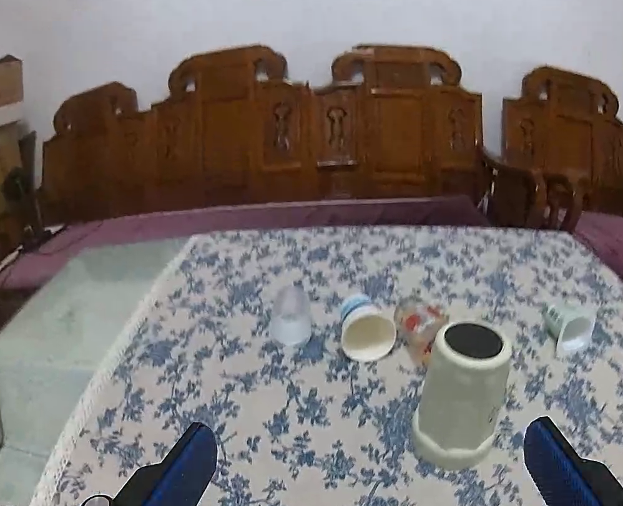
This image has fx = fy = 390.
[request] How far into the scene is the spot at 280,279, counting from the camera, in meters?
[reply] 0.71 meters.
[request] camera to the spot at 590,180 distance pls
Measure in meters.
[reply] 1.41 meters.
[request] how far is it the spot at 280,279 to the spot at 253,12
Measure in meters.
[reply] 1.33 meters.
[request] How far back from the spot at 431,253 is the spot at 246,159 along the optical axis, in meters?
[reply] 0.80 meters.
